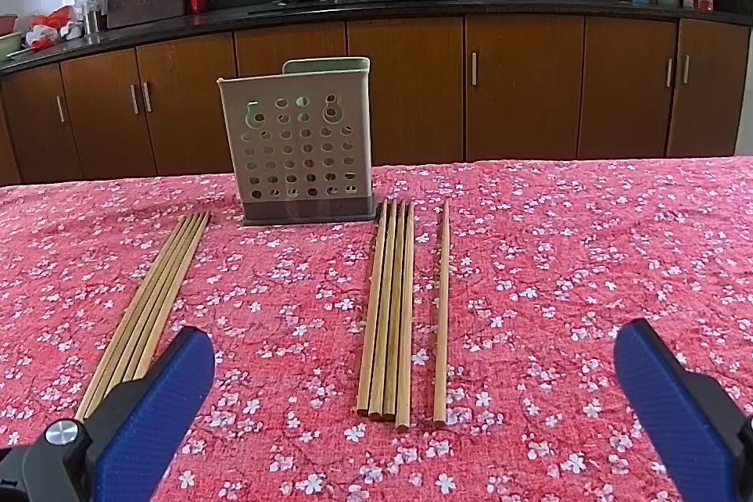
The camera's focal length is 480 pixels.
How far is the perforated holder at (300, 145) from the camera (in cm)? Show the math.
Physical span ≈ 12.8 cm
Edge pixels: (230, 144), (370, 138)
Apparent span = √((370 - 230)² + (144 - 138)²) = 140 px
Distance = focal length × physical span / apparent span = 480 × 12.8 / 140 = 43.9 cm
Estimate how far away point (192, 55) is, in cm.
146.8
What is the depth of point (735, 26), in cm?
150.0
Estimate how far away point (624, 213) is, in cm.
45.2
